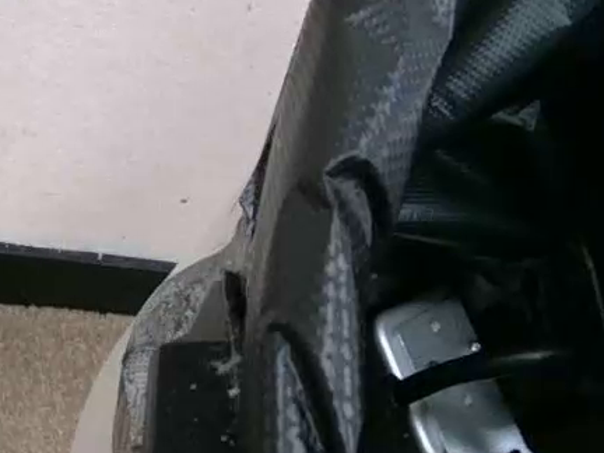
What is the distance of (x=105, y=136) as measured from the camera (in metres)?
0.517

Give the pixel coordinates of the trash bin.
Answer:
[94,446]

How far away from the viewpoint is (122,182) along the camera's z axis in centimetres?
54.2

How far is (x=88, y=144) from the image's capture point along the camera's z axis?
0.520 metres

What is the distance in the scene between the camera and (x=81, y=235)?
574 mm

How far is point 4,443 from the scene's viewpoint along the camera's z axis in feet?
1.730

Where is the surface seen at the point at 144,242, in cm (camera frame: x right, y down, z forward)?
(-13.8, 1.1, 58.4)

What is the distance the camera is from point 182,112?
49.2cm

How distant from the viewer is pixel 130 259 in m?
0.616

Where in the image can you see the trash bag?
(508,42)

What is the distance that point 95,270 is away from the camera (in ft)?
2.043
